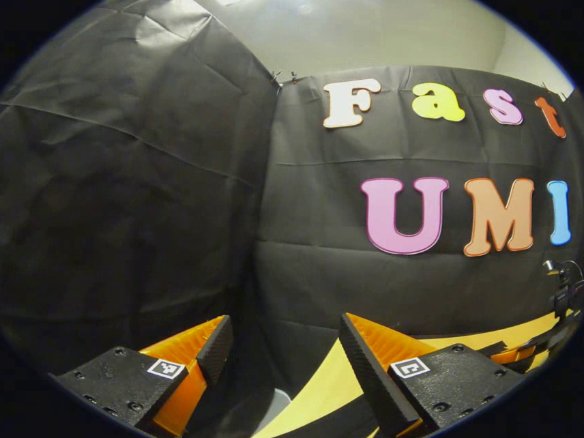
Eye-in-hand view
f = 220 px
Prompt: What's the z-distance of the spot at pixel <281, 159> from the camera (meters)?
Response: around 0.912 m

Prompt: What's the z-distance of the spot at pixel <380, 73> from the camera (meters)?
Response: around 0.736 m

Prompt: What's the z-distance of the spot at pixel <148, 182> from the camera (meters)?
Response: around 0.354 m

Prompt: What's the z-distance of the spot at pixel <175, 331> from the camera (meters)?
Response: around 0.388 m

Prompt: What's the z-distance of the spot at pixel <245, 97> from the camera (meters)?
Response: around 0.693 m

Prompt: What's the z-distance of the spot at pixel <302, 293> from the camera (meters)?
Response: around 0.782 m

